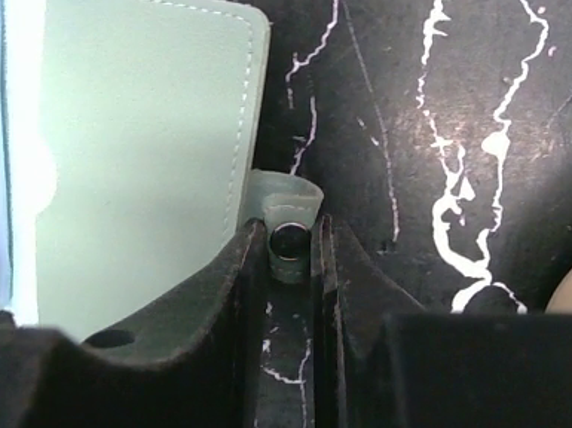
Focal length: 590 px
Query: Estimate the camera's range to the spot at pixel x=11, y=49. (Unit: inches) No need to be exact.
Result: Around 5 in.
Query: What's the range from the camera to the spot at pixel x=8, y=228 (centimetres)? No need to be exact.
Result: Around 15 cm.
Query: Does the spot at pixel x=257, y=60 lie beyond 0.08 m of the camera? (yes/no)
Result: Yes.
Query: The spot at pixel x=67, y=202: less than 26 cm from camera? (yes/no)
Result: Yes.
